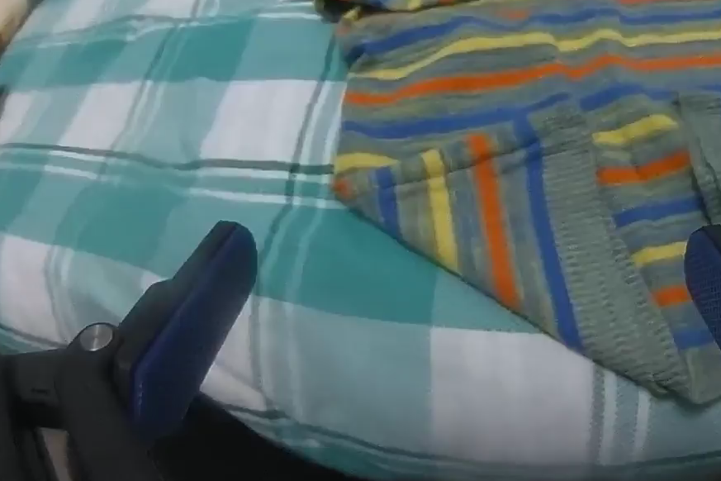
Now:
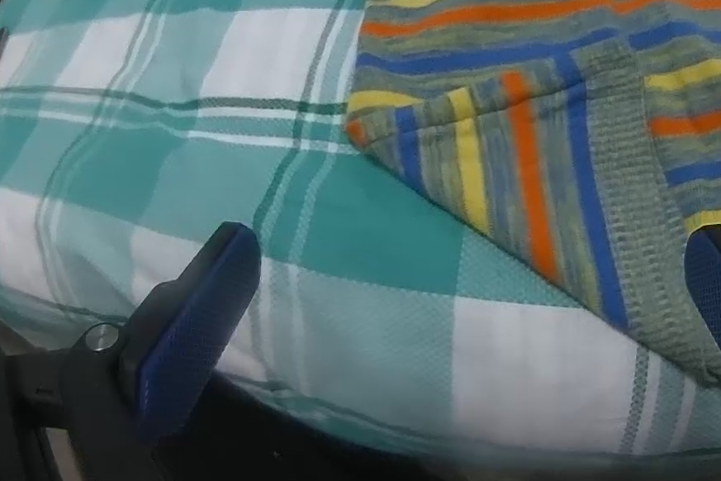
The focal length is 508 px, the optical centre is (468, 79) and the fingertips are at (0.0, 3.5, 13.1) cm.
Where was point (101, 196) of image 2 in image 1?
[109, 245]
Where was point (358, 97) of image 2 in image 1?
[343, 159]
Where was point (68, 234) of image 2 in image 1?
[79, 279]
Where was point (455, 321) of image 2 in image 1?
[431, 347]
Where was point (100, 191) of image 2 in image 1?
[108, 240]
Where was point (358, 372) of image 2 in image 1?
[348, 397]
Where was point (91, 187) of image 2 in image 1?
[99, 237]
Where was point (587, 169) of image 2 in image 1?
[544, 215]
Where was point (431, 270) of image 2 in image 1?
[410, 305]
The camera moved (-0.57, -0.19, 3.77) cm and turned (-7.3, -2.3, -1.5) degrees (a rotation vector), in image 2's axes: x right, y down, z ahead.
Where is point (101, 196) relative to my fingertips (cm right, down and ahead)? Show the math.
Match in image 1: (109, 245)
Lens distortion: too large to triangulate
Depth by eye ~ 23.2 cm
Right of the camera ~ -21.3 cm
Down from the camera ~ 6.8 cm
From the fingertips = (right, down, depth) - fingertips = (-21.3, 6.8, 23.2) - (0.0, 3.5, 13.1) = (-21.3, 3.3, 10.1) cm
Between the fingers? no
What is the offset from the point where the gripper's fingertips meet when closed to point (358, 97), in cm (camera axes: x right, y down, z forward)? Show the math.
Match in image 1: (343, 159)
Lens distortion: small
Without the rotation = (343, 159) rotated by (7.3, 2.3, 1.5) degrees = (365, 90)
Shift in x = 365 - 358 = 7 px, too small to triangulate
Depth by eye ~ 25.9 cm
Right of the camera = (x - centre x) * depth / focal length = (358 - 468) * 25.9 / 508 = -5.6 cm
Down from the camera = (y - centre y) * depth / focal length = (97 - 79) * 25.9 / 508 = 0.9 cm
From the fingertips = (right, down, depth) - fingertips = (-5.6, 0.9, 25.9) - (0.0, 3.5, 13.1) = (-5.6, -2.6, 12.8) cm
Between the fingers? no
